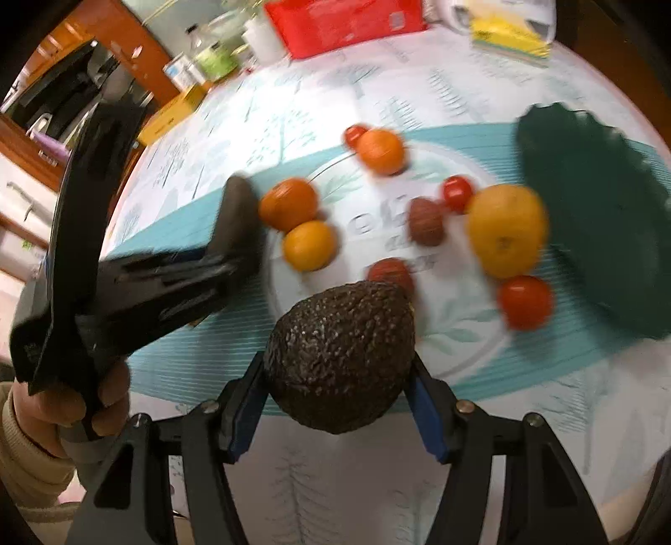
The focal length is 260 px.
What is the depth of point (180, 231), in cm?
25.7
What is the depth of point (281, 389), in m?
0.090
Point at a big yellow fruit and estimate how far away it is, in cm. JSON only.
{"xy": [506, 224], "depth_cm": 10.8}
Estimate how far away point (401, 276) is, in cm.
14.1
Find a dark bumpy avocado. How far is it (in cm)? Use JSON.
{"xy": [339, 354], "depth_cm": 8.4}
